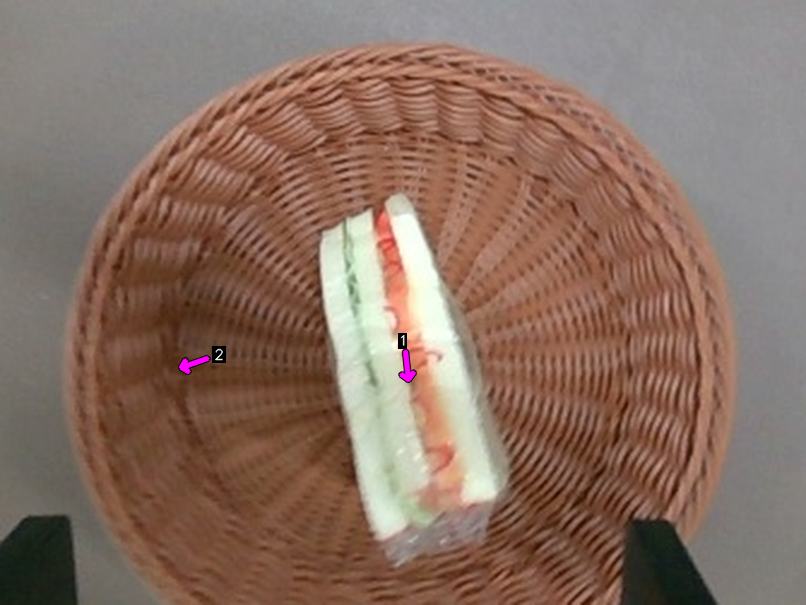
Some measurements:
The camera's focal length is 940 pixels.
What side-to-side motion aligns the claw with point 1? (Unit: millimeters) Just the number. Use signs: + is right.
6
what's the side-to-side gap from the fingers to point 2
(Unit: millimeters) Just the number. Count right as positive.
-104
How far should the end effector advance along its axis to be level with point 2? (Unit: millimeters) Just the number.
282
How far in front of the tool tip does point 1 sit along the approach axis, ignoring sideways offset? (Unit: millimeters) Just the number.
196
